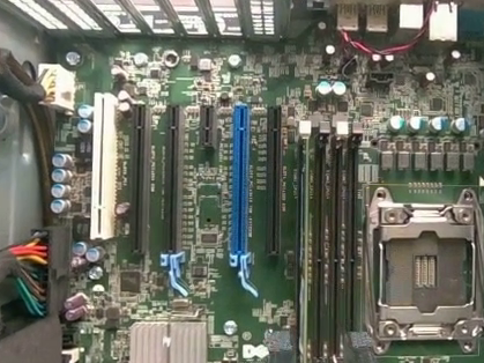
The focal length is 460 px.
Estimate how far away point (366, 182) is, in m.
0.288
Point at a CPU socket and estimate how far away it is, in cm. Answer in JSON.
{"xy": [419, 278], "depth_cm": 28.6}
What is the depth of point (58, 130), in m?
0.280
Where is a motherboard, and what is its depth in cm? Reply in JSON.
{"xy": [255, 191], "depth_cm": 28.5}
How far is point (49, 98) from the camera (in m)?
0.256
